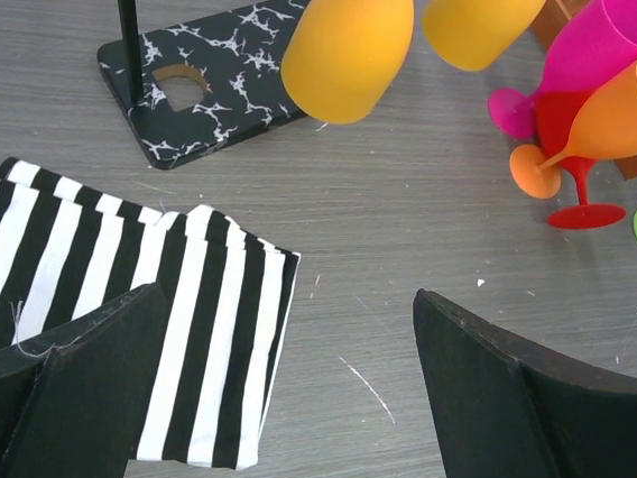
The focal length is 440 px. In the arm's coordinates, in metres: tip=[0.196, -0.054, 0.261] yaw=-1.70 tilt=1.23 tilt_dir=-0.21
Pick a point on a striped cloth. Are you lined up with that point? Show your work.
Striped cloth: pixel (40, 248)
Spot straight below the gripper: (222, 356)
Offset right in the picture ~ -0.156 m
Offset up in the picture ~ 0.082 m
Picture right, in the arm's axes = (cos(yaw), sin(yaw)) = (cos(-1.70), sin(-1.70)) = (-0.129, -0.992)
Picture up, in the arm's axes = (-sin(yaw), cos(yaw)) = (0.992, -0.129)
Move = offset right * picture right + offset up * picture up = -0.156 * (-0.129, -0.992) + 0.082 * (0.992, -0.129) = (0.101, 0.144) m
New position = tip + move = (0.196, -0.054) + (0.101, 0.144) = (0.297, 0.090) m
Distance to move = sqrt(0.101**2 + 0.144**2) = 0.176 m
Lined up (within 0.02 m)? 0.176 >= 0.02, so no
